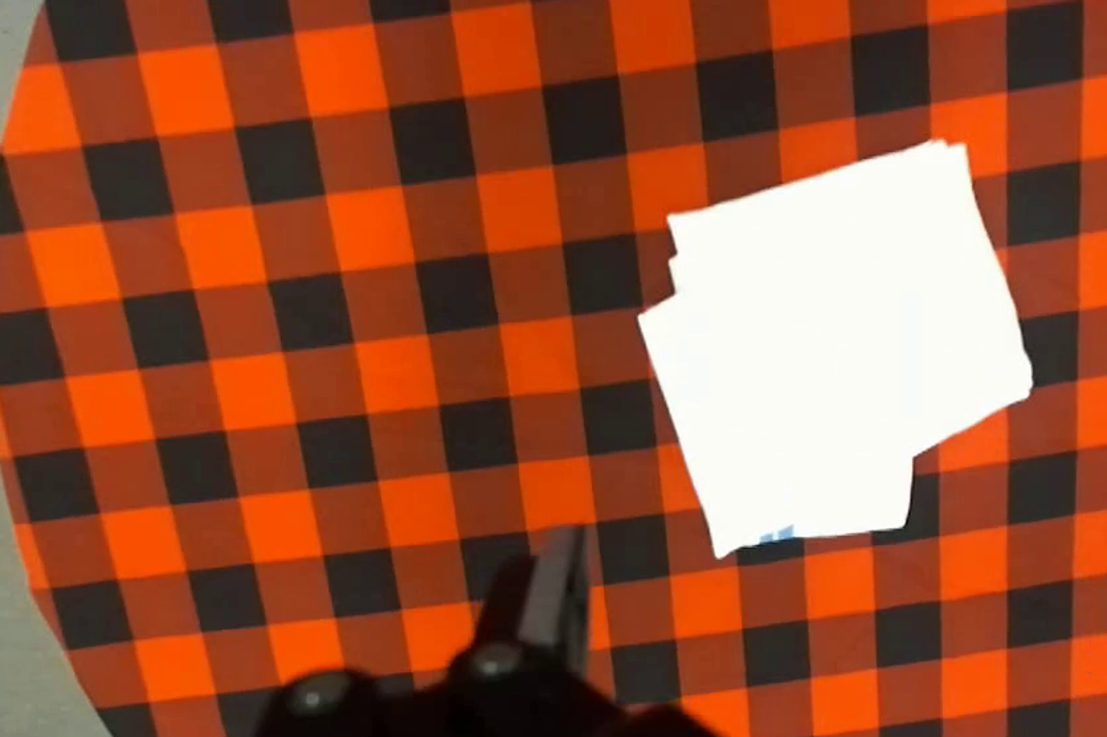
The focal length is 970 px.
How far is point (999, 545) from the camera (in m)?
0.584
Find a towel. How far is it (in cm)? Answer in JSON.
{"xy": [838, 344], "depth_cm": 55.0}
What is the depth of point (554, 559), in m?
0.144
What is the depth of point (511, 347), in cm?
54.8
